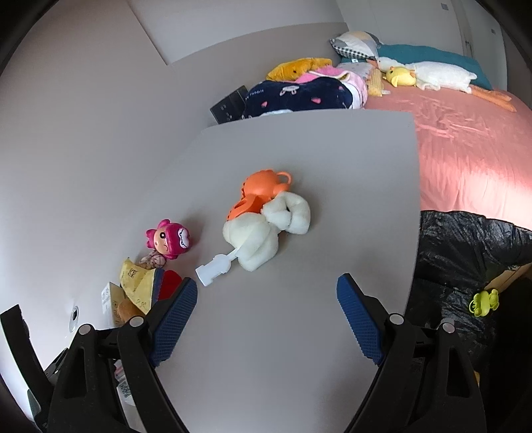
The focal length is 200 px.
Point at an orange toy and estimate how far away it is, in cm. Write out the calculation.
Position in the image: (263, 185)
Opposite edges: (227, 215), (283, 172)
Size in the image = √((283 − 227)² + (215 − 172)²) = 71 px
Real size ≈ 7.3 cm
Distance from the camera = focal length × real size / size in the image = 200 × 7.3 / 71 = 20.6 cm
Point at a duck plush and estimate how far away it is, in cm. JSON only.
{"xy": [398, 75], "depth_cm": 79.4}
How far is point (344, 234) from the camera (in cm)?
16.3
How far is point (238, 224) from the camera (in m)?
0.157
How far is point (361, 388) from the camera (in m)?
0.089
